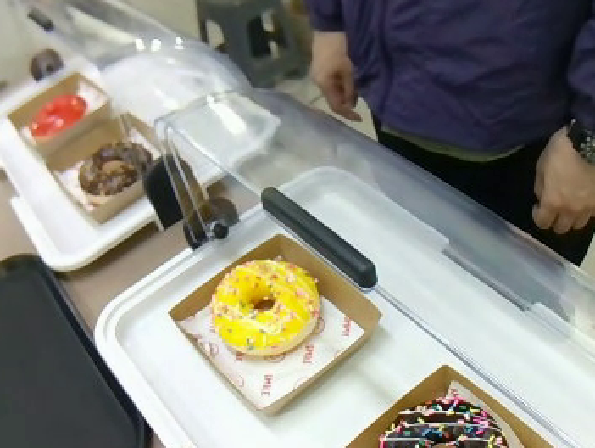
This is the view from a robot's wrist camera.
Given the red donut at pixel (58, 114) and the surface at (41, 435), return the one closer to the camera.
It looks like the surface at (41, 435) is nearer.
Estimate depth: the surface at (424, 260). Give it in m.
The depth is 0.557 metres.
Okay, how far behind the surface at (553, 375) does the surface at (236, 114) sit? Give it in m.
It's 0.119 metres farther away.
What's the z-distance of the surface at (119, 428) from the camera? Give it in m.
Roughly 0.496 metres.
